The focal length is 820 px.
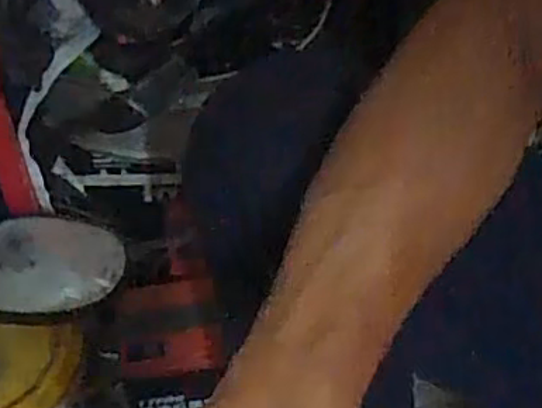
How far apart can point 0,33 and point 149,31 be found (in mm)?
111

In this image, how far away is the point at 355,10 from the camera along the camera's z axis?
0.603 metres

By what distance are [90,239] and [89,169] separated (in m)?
0.094

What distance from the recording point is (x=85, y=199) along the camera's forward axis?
69.7 cm

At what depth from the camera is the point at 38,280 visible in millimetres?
597

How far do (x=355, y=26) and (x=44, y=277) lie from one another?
29.3cm

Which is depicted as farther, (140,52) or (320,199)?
(140,52)

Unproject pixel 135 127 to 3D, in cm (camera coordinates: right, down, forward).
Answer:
(-10.0, -5.7, 60.2)

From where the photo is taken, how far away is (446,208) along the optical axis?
0.984ft

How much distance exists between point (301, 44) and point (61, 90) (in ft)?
0.585

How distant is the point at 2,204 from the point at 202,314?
0.591ft

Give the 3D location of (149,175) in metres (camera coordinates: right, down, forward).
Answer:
(-0.103, -0.025, 0.693)

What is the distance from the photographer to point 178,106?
59.6 centimetres

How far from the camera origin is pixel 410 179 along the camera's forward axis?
0.954ft

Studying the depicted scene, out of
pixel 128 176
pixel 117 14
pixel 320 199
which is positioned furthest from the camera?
pixel 128 176

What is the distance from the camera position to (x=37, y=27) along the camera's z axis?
1.922 ft

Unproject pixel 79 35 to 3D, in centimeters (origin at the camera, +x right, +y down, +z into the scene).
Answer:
(-13.7, -12.0, 58.3)

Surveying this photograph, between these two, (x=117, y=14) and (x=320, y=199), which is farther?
(x=117, y=14)

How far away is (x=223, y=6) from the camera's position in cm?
59.0

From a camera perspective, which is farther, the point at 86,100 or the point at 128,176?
the point at 128,176

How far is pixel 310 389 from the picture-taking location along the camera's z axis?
24.7 centimetres

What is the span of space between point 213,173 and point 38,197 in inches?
5.87

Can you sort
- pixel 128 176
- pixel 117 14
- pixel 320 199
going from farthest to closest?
pixel 128 176 → pixel 117 14 → pixel 320 199
